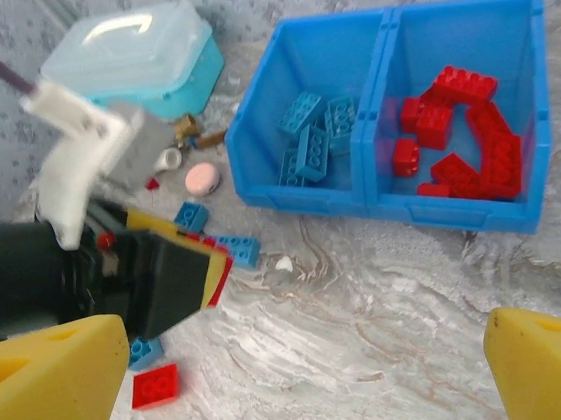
> Need to know how long the blue bin located at <327, 56> is before moving on.
Roughly 24.8 centimetres at its longest.
> Next: the blue square brick located at <145, 352> or the pink disc, which is closer to the camera?
Closer: the blue square brick
> Compute the depth of the blue bin located at <327, 56> in camera coordinates.
About 53.2 centimetres from the camera.
